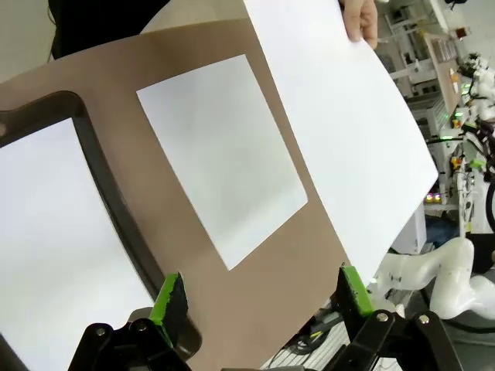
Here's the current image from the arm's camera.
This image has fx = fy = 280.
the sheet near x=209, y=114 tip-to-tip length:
30cm
